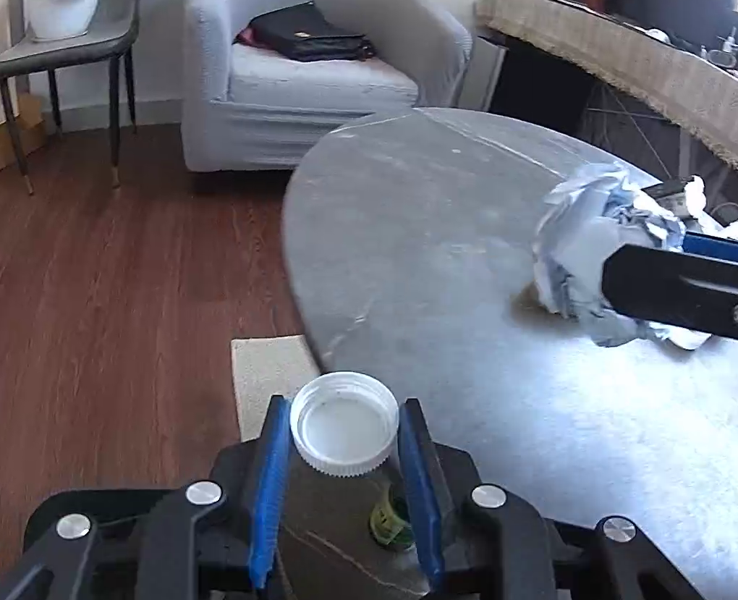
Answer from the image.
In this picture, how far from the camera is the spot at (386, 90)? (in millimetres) 1009 mm
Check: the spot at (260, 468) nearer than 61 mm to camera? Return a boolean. False
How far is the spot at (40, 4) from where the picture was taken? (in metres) 0.743 m
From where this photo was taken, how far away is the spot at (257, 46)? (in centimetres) 109.9 cm
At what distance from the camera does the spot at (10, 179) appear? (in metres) 1.055 m
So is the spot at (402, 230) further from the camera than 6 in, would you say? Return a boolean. True
